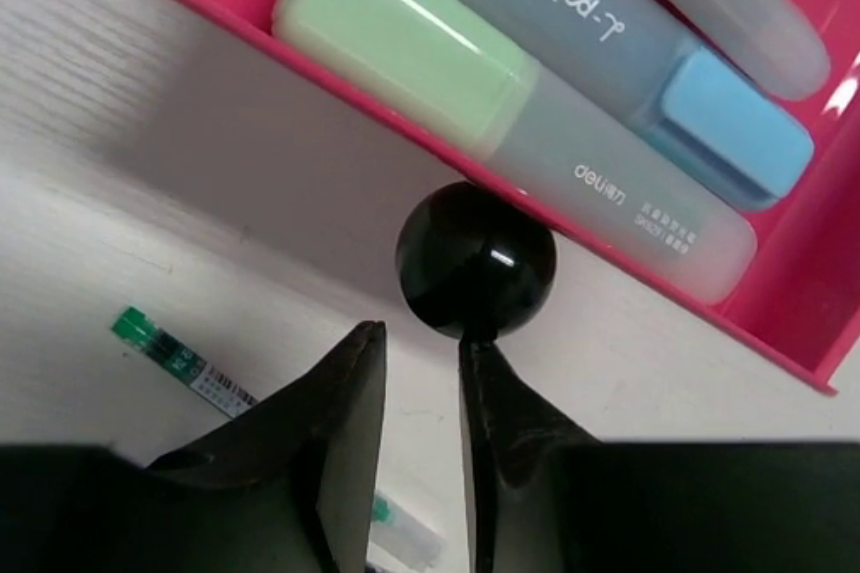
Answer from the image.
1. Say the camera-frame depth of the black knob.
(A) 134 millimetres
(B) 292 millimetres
(A)
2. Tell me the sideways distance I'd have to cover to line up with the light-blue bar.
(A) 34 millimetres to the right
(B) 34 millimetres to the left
(A)
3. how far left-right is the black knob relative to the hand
11 millimetres to the right
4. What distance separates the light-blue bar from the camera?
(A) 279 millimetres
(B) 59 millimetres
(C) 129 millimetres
(C)
